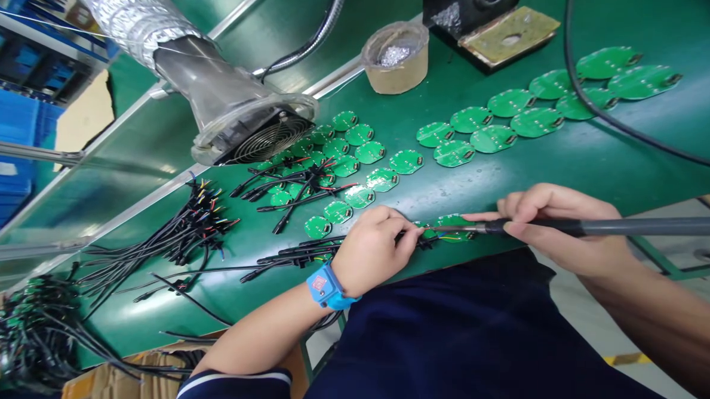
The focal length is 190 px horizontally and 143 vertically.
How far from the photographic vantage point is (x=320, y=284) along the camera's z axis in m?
0.177

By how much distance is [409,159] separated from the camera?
0.835 feet

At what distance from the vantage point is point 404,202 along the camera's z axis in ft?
0.826

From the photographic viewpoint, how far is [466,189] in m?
0.229

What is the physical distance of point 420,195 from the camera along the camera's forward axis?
246 millimetres

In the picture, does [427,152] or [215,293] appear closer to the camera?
[427,152]

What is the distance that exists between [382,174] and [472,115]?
0.144 metres

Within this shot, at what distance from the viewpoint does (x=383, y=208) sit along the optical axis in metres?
0.211

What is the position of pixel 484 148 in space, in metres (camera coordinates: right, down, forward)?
(0.153, -0.080, 0.225)

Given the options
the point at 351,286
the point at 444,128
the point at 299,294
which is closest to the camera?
the point at 351,286

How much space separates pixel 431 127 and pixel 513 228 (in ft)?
0.605

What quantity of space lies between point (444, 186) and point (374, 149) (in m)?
0.118

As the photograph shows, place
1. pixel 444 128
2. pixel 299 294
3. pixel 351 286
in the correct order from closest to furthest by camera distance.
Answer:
pixel 351 286, pixel 299 294, pixel 444 128

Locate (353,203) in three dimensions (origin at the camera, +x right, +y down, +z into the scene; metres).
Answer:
(-0.002, 0.007, 0.271)

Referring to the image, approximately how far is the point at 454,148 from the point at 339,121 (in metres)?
0.182

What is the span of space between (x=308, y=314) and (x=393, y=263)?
0.113 m

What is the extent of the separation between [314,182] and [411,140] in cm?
15.8

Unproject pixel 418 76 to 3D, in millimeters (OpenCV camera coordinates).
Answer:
(87, -222, 254)

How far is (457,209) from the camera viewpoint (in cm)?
23.0

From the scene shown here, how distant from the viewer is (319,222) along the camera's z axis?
28.6 centimetres

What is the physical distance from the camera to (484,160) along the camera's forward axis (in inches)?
8.95

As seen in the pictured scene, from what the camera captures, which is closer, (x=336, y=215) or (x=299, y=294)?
(x=299, y=294)
